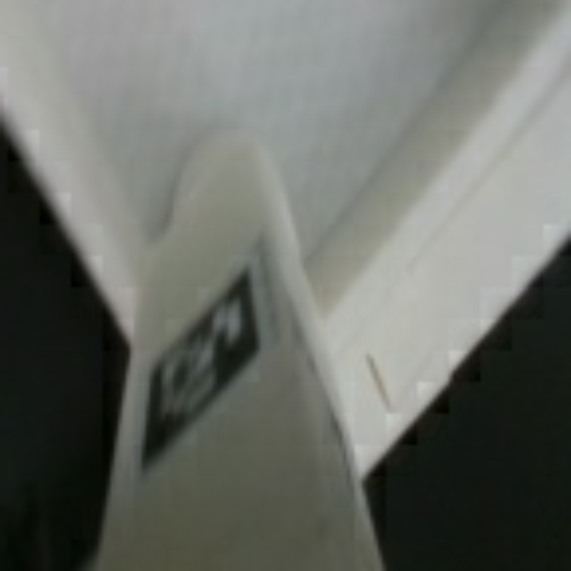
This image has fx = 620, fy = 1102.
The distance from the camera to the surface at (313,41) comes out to 16.9 centimeters.
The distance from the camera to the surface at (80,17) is 16.1 centimeters.
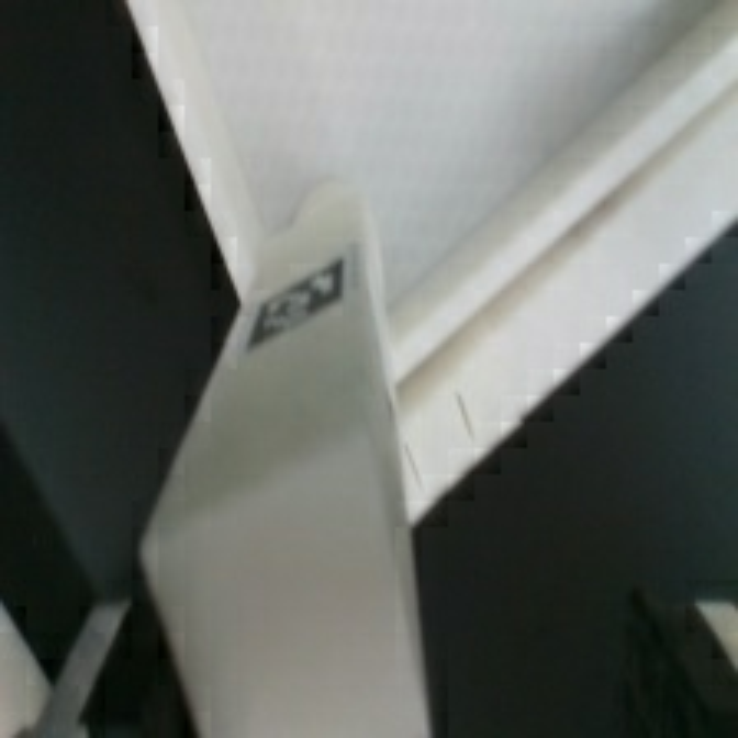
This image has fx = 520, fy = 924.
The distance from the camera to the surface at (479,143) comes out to 18.1 centimeters.
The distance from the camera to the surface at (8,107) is 17.7 centimeters.
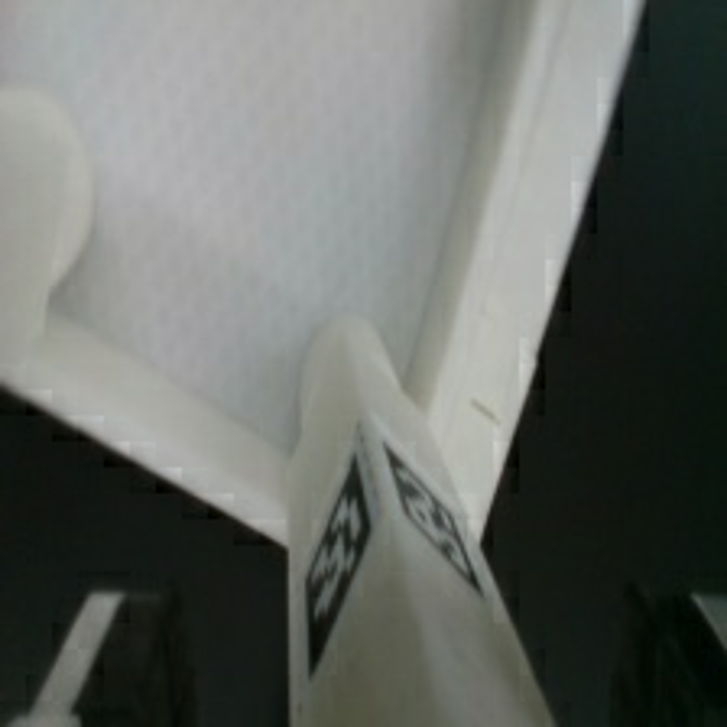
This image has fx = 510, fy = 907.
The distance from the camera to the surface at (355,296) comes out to 17.7 centimeters.
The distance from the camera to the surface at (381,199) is 17.3 centimeters.
